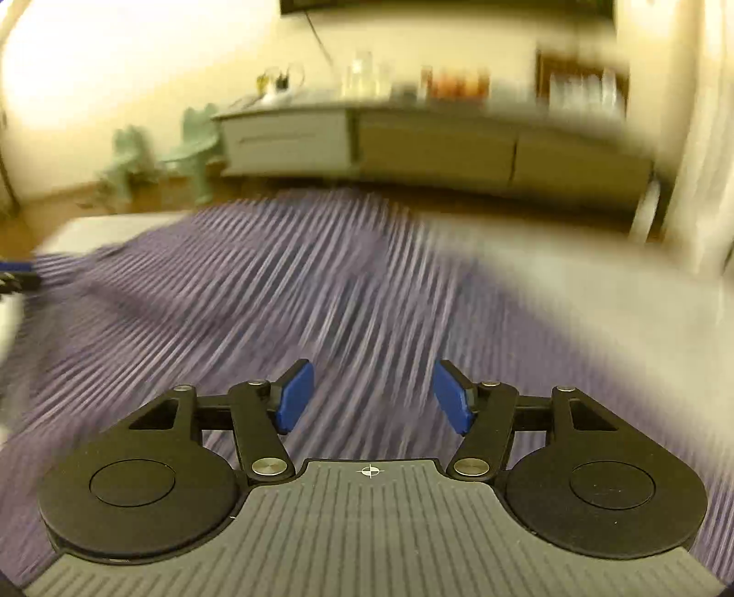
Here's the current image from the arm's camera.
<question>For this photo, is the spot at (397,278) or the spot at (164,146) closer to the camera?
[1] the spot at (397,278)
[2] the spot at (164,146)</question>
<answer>1</answer>
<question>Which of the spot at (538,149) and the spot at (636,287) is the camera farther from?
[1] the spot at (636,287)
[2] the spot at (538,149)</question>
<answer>2</answer>
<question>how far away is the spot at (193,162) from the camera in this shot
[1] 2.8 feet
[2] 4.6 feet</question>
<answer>2</answer>
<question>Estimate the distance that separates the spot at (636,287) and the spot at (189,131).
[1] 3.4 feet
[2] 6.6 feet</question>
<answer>2</answer>
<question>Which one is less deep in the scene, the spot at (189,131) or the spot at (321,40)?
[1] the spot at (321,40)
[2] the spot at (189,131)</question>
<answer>1</answer>
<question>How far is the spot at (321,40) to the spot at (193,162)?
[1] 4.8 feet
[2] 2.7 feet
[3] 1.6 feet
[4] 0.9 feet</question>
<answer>2</answer>
